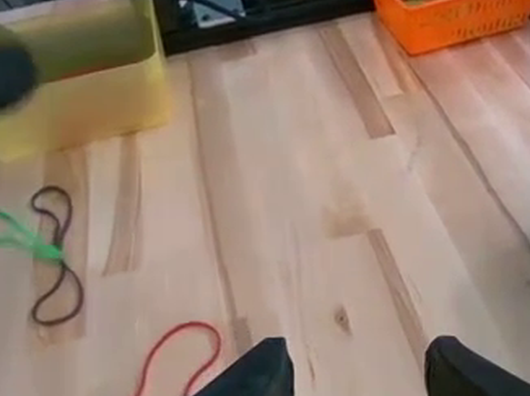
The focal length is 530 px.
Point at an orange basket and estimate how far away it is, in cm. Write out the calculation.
Pixel: (436, 17)
Edges: (381, 20), (527, 20)
Size in pixels = 527 - 381 = 146 px
Actual size ≈ 14.2 cm
Depth = focal length · actual size / size in pixels = 530 · 14.2 / 146 = 51.5 cm
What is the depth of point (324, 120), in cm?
46.9
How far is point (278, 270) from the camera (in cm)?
37.6
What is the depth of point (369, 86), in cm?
49.2
